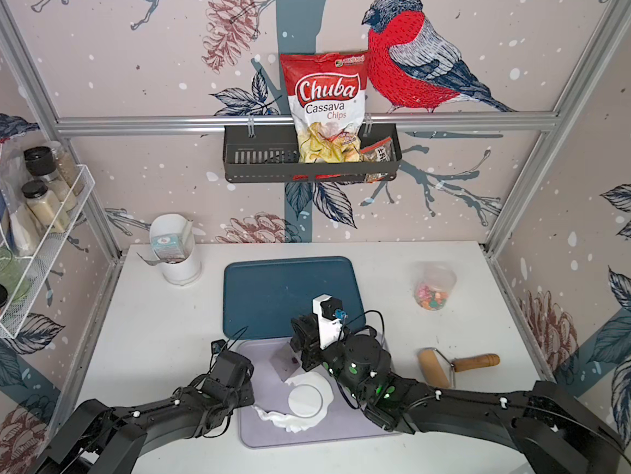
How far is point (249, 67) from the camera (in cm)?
87.9
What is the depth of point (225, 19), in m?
0.810
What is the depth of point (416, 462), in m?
0.837
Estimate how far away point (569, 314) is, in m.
0.950
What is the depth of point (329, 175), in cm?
91.4
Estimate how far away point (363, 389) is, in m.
0.653
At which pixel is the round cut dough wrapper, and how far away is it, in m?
(305, 401), 0.911 m
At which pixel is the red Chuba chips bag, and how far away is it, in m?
(326, 91), 0.805 m
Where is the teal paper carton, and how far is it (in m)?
(168, 246), 1.062 m
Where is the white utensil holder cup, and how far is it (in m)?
(185, 272), 1.121 m
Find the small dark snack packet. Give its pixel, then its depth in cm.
(382, 150), 87.1 cm
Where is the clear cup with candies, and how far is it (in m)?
(434, 284), 1.038 m
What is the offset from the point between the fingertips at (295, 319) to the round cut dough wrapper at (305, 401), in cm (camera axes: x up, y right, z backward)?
-19.9, 2.7, -11.2
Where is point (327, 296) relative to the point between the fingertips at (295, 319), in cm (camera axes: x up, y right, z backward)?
5.0, 5.5, 10.0
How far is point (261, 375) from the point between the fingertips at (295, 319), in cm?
23.1
